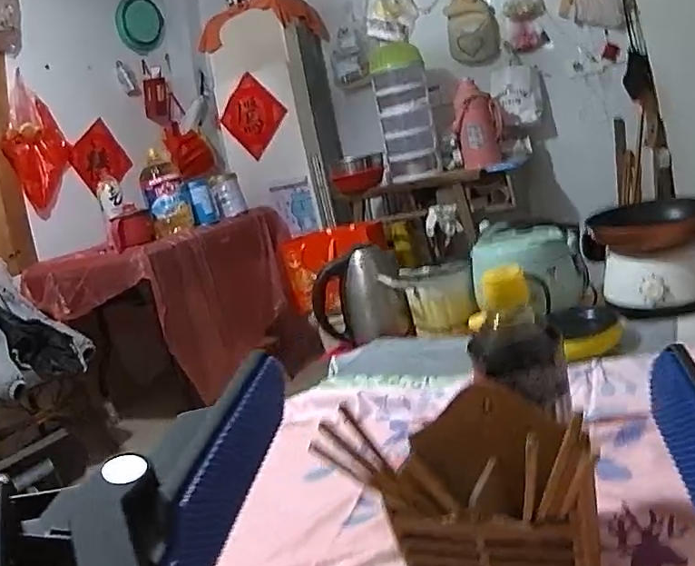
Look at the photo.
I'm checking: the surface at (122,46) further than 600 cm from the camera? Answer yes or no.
no
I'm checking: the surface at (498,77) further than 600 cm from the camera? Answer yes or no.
no
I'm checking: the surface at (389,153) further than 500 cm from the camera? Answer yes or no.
no
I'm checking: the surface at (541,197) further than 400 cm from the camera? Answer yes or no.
no
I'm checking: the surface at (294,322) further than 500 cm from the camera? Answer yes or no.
no
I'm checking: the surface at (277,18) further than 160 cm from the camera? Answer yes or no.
yes
